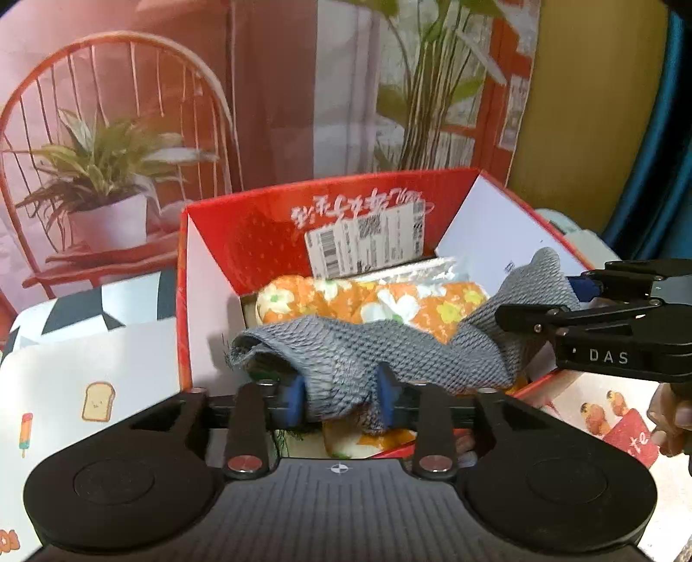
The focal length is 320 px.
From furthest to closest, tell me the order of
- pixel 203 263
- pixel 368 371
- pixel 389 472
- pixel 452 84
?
pixel 452 84 > pixel 203 263 > pixel 368 371 > pixel 389 472

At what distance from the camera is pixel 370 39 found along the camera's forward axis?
33.1 centimetres

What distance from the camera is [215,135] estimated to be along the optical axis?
14.62 inches

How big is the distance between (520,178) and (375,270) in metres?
0.435

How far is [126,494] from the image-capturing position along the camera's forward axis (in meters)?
0.042

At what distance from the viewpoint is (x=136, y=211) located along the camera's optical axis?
1.310ft

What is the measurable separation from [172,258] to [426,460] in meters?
0.517

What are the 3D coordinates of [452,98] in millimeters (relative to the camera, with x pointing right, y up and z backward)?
(175, 302, -419)

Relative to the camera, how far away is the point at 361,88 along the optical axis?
0.384m

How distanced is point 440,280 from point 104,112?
0.453m

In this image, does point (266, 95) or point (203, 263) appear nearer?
point (203, 263)

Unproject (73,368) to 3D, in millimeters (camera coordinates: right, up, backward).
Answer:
(-293, -85, -257)

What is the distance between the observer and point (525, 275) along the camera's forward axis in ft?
0.643

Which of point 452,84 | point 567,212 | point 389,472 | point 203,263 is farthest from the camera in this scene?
point 567,212

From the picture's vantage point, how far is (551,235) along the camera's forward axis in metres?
0.245

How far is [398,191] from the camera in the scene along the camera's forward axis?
30.0 cm

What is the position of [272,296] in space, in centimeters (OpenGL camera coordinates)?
(-4.6, -0.3, -21.8)

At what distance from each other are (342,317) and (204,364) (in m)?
0.106

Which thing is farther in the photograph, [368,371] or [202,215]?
[202,215]

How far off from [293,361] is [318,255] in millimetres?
193

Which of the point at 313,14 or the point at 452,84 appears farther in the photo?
the point at 452,84

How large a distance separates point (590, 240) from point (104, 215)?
0.815 metres

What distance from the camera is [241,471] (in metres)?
0.056
